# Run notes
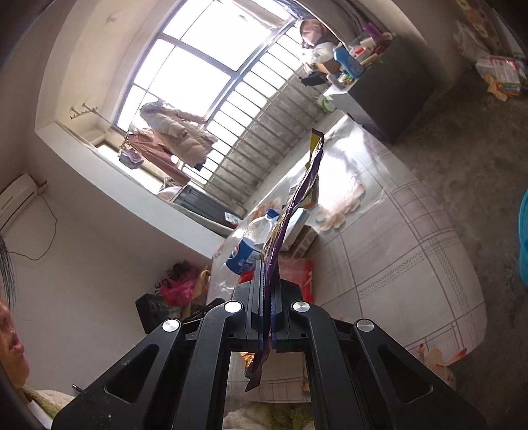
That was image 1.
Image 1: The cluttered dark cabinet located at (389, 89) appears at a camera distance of 76 cm.
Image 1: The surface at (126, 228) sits 122 cm from the camera.
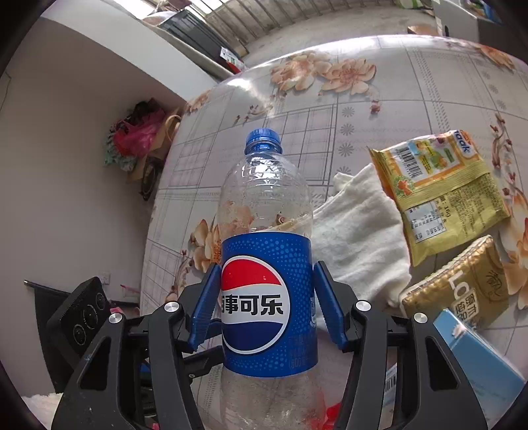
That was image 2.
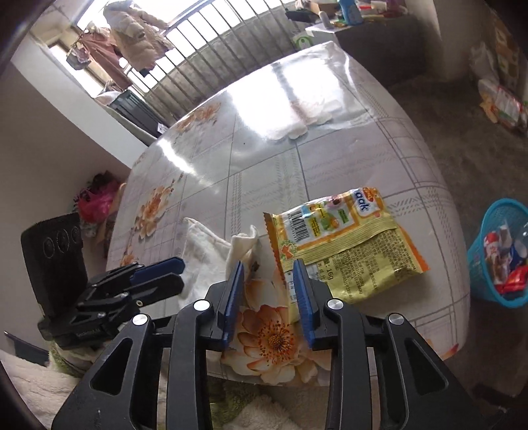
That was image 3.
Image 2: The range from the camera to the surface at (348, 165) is 15 cm.
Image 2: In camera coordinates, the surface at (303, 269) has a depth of 10 cm.
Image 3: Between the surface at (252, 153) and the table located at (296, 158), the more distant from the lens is the surface at (252, 153).
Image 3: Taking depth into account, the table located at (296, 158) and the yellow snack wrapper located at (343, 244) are 12 cm apart.
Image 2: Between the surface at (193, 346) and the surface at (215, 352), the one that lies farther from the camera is the surface at (215, 352).
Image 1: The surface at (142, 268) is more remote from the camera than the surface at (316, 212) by 101 cm.
